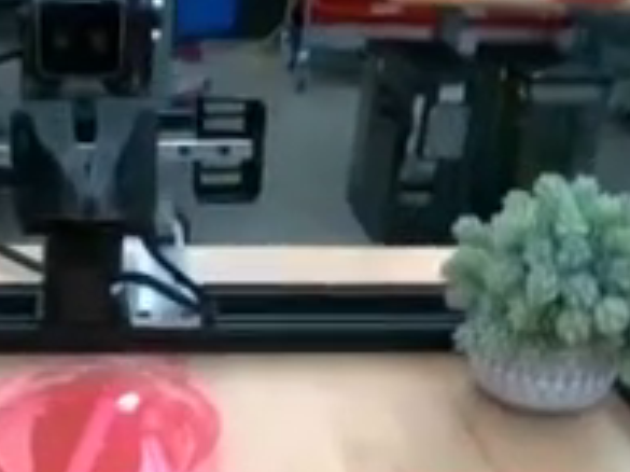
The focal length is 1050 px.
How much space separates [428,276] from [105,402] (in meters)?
0.31

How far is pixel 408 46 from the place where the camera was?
3.20 meters

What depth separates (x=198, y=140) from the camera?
54.2 centimetres

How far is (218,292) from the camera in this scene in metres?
0.77

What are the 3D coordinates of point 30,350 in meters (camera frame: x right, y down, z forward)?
(-0.195, 0.078, 0.697)

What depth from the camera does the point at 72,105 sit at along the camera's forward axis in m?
0.51

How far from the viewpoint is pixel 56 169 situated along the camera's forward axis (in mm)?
483

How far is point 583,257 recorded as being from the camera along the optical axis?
64.0 cm

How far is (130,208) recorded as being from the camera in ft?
1.65

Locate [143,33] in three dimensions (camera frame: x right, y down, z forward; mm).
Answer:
(-85, -97, 521)

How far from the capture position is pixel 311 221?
3119 mm

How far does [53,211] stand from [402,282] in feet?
1.31

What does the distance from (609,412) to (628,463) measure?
59mm

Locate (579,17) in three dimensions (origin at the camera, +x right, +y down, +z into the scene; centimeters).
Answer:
(71.2, -59.1, 318.9)

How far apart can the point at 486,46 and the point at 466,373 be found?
8.289ft

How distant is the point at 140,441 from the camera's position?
0.61m

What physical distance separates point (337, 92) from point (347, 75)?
0.656ft
